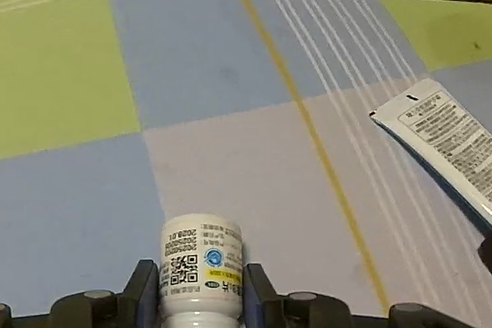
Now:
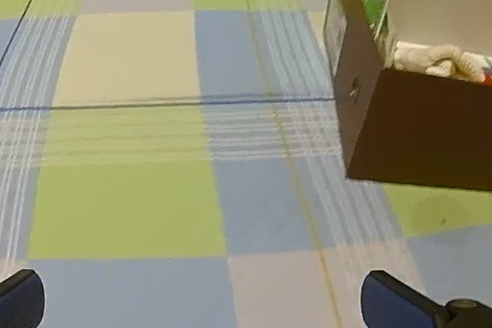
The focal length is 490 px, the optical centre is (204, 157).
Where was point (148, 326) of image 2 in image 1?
[19, 277]
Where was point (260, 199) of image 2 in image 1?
[189, 33]
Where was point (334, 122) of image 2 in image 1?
out of view
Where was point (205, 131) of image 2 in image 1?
out of view
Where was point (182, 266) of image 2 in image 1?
[69, 160]
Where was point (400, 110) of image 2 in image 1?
out of view
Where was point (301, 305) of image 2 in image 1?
[283, 200]
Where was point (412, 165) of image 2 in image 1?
out of view
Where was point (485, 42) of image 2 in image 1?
out of view
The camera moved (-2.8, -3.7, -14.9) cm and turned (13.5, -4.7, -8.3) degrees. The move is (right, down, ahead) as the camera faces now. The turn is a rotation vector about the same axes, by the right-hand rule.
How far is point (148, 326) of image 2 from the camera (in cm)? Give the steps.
Same point in image 1: (19, 277)
Lens distortion: too large to triangulate
Depth ≈ 31.3 cm
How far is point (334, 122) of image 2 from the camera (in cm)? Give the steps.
Same point in image 1: out of view, so can't triangulate
Depth ≈ 46.8 cm
